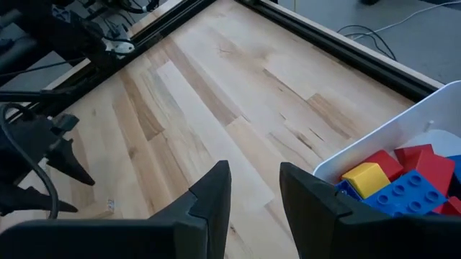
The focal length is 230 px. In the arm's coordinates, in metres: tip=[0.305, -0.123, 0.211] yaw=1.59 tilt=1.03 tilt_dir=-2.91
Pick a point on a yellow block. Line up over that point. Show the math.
Yellow block: pixel (367, 177)
Where the gripper would land: (302, 248)
Offset right in the picture ≈ 0.077 m
Offset up in the picture ≈ 0.047 m
Picture right, in the arm's axes = (cos(yaw), sin(yaw)) = (cos(1.59), sin(1.59)) = (-0.019, 1.000)
Picture up, in the arm's axes = (-sin(yaw), cos(yaw)) = (-1.000, -0.019)
Move = offset right * picture right + offset up * picture up = 0.077 * (-0.019, 1.000) + 0.047 * (-1.000, -0.019) = (-0.048, 0.076) m
New position = tip + move = (0.305, -0.123) + (-0.048, 0.076) = (0.257, -0.047) m
Distance to move = sqrt((-0.048)^2 + 0.076^2) = 0.090 m
Lined up already (within 0.02 m)? 0.090 >= 0.02, so no
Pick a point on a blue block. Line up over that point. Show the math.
Blue block: pixel (410, 196)
Where the gripper would land: (302, 248)
Offset right in the picture ≈ 0.101 m
Offset up in the picture ≈ 0.021 m
Picture right, in the arm's axes = (cos(yaw), sin(yaw)) = (cos(1.59), sin(1.59)) = (-0.019, 1.000)
Picture up, in the arm's axes = (-sin(yaw), cos(yaw)) = (-1.000, -0.019)
Move = offset right * picture right + offset up * picture up = 0.101 * (-0.019, 1.000) + 0.021 * (-1.000, -0.019) = (-0.023, 0.101) m
New position = tip + move = (0.305, -0.123) + (-0.023, 0.101) = (0.282, -0.022) m
Distance to move = sqrt((-0.023)^2 + 0.101^2) = 0.104 m
Lined up already (within 0.02 m)? 0.104 >= 0.02, so no
